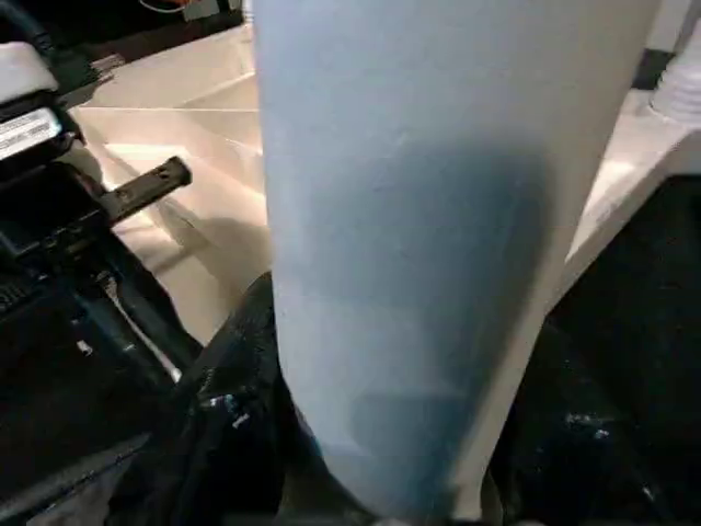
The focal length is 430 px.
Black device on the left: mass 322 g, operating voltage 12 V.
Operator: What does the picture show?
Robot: A large pale, smooth object with a shadow on it stands close to the camera between glossy black parts, with cream surfaces and black machinery behind.
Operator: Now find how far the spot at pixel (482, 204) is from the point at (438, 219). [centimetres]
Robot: 0.5 cm
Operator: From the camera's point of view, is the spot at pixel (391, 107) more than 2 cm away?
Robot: yes
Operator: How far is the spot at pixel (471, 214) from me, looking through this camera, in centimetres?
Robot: 4.9 cm
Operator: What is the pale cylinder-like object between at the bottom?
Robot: Two shiny black parts
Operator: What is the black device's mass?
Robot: 322 g
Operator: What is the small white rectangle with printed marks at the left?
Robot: It is a printed label stuck on a black device.
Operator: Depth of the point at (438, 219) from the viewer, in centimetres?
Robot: 4.9 cm
